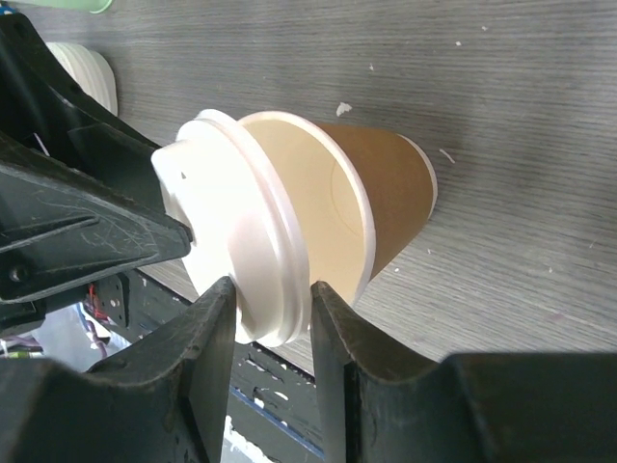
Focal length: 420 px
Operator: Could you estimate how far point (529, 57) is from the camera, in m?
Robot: 0.179
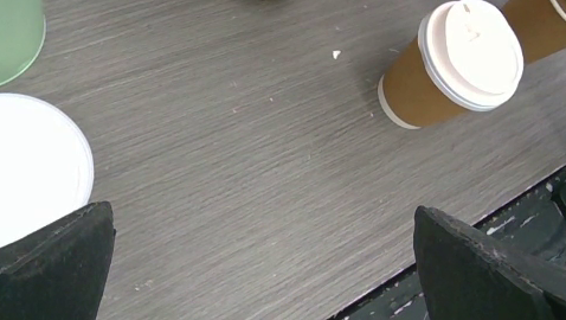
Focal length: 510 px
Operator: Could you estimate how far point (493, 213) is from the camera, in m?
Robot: 0.479
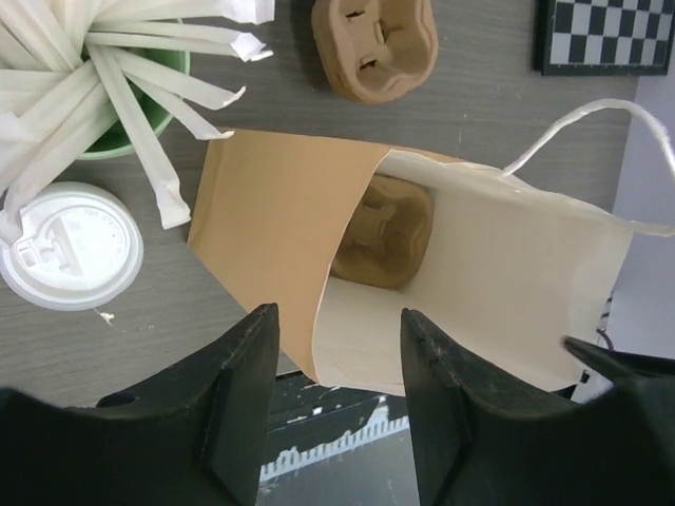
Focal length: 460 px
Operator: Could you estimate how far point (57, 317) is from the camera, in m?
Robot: 0.384
